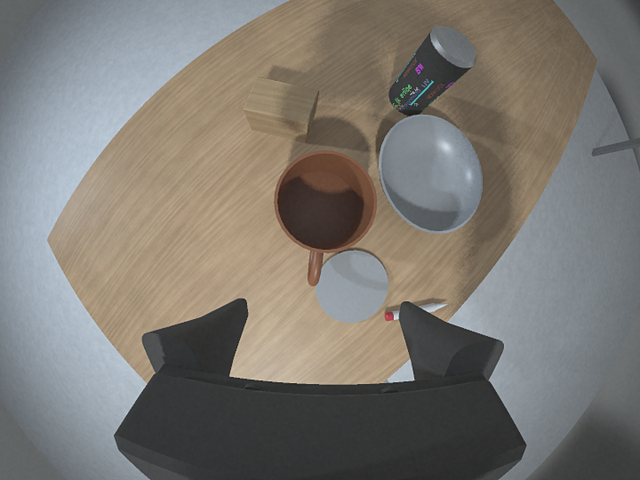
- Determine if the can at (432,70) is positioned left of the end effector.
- no
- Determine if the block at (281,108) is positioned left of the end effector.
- yes
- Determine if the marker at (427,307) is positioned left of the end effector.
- no
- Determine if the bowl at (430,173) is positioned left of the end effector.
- no
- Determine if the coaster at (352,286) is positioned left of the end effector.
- no
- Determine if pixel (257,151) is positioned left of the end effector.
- yes
